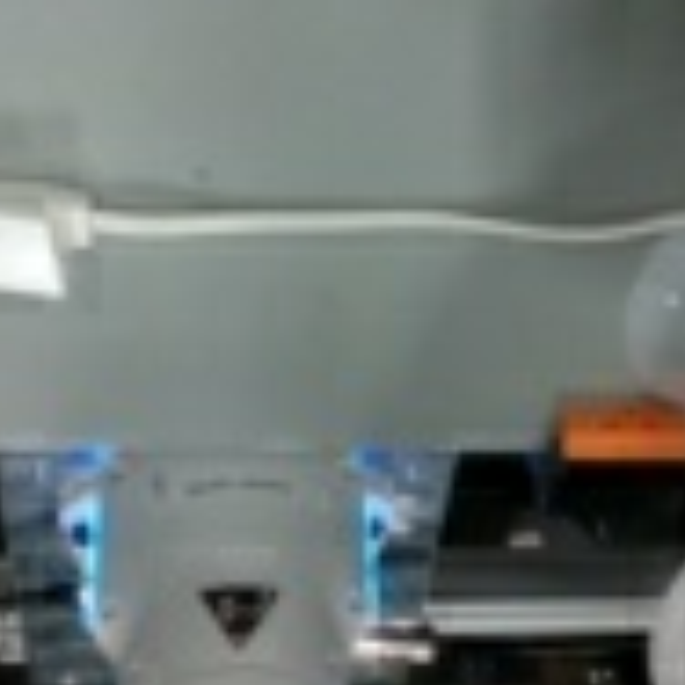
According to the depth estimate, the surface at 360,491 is 60.9cm from the camera.
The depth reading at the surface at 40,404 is 42.5cm.
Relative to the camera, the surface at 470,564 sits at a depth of 68.5cm.
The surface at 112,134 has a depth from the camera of 35.9cm.
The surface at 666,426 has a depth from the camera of 45.9cm.
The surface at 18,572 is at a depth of 63.5cm.
